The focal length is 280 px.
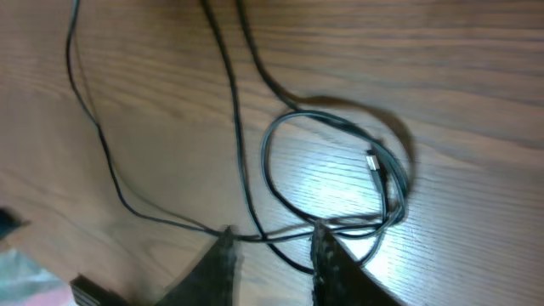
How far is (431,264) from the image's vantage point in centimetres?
22.3

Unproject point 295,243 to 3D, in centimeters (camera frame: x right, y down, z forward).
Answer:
(2.6, 9.4, 28.2)

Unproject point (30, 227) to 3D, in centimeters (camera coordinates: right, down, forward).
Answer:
(-55.9, 17.7, 63.8)

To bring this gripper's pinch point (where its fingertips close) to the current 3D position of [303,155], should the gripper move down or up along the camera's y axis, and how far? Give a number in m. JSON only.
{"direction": "up", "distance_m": 0.031}

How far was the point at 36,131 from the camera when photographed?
0.477m

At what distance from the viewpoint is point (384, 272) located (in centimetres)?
24.5

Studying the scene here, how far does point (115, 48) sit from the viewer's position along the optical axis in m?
0.319

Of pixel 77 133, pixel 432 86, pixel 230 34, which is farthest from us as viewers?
pixel 77 133

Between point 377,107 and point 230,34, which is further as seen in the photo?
point 230,34

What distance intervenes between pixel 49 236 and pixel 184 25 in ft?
1.991

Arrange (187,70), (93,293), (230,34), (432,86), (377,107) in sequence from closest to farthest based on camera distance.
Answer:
(432,86), (377,107), (230,34), (187,70), (93,293)

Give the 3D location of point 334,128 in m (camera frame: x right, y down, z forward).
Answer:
(0.053, -0.019, 0.226)

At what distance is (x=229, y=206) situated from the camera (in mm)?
310

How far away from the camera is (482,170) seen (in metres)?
0.187

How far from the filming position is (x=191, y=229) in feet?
1.166

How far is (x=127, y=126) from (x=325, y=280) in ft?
1.138

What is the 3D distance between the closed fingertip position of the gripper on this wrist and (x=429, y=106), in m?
0.160

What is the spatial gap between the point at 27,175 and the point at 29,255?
0.975ft

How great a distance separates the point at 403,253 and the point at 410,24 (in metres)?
0.179

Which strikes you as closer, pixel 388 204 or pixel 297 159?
pixel 388 204

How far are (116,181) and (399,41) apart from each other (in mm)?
402

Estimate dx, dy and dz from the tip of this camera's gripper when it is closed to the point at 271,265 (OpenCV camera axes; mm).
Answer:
(2, 92, 213)

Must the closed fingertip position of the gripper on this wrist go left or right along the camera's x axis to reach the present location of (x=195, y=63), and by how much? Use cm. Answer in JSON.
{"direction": "left", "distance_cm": 7.3}

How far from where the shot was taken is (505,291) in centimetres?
20.3

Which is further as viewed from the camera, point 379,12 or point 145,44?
point 145,44

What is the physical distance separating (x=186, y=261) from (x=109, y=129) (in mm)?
210

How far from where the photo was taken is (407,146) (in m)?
0.204
